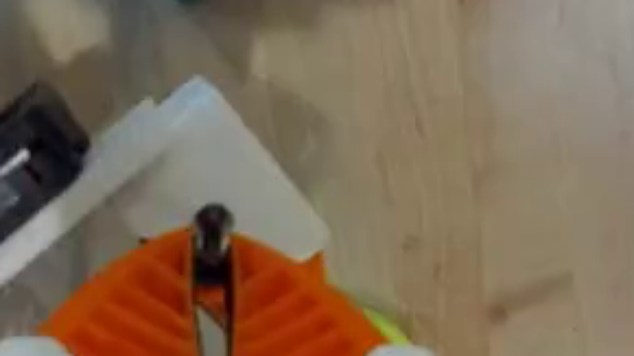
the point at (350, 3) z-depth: 38.3 cm.
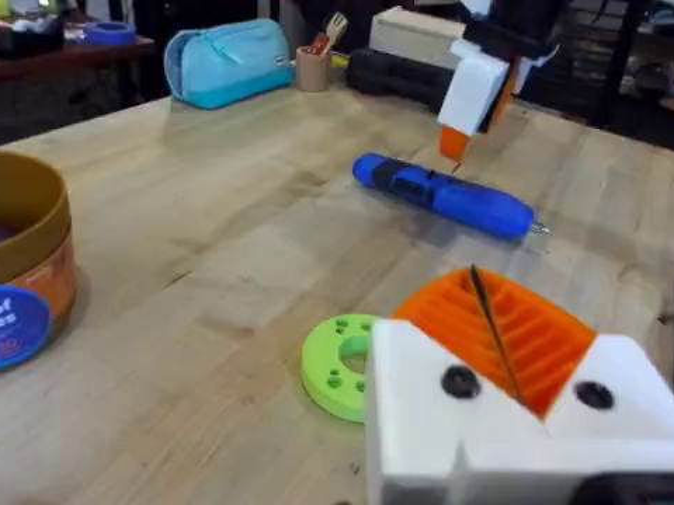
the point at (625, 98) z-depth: 152.6 cm.
